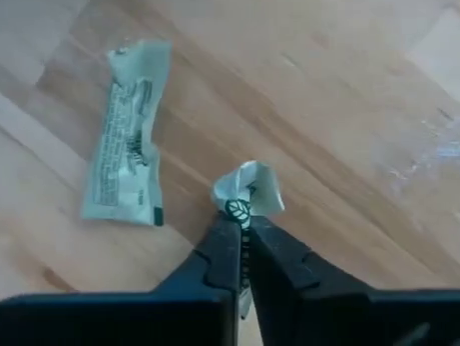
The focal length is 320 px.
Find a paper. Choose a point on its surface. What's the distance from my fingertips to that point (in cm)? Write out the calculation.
Where the fingertips would meet: pixel (245, 222), depth ≈ 10.9 cm
Paper: pixel (122, 197), depth ≈ 10.7 cm
Ahead = object depth - fingertip depth = 10.7 - 10.9 = -0.2 cm
Right of the fingertips ≈ -4.1 cm
Down from the fingertips ≈ -0.9 cm
Straight-line distance = √(ahead² + right² + down²) = √((-0.2)² + (-4.1)² + (-0.9)²) = 4.2 cm
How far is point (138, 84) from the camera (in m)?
0.102
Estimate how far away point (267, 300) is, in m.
0.077
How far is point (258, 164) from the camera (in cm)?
10.3
